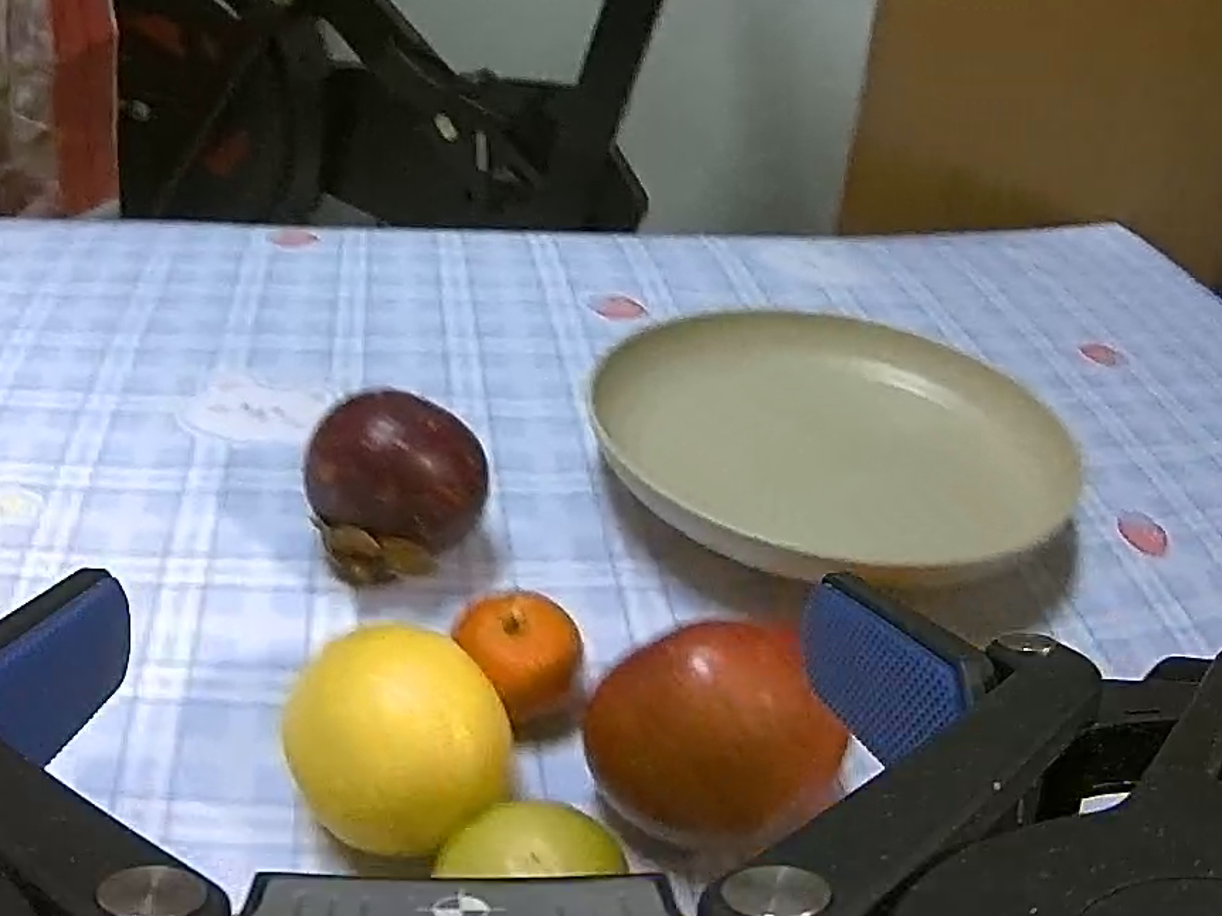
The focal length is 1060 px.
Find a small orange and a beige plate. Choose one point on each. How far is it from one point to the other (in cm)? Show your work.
Small orange: pixel (525, 643), depth ≈ 28.2 cm
Beige plate: pixel (801, 444), depth ≈ 40.7 cm
Gap across the image ≈ 12.5 cm
Depth gap = 40.7 - 28.2 = 12.5 cm
Straight-line distance = √(gap across the image² + depth gap²) = √(12.5² + 12.5²) = 17.7 cm
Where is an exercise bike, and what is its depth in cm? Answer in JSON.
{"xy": [241, 116], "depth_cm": 130.9}
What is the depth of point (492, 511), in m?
0.379
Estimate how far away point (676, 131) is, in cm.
140.6
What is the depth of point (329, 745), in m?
0.231
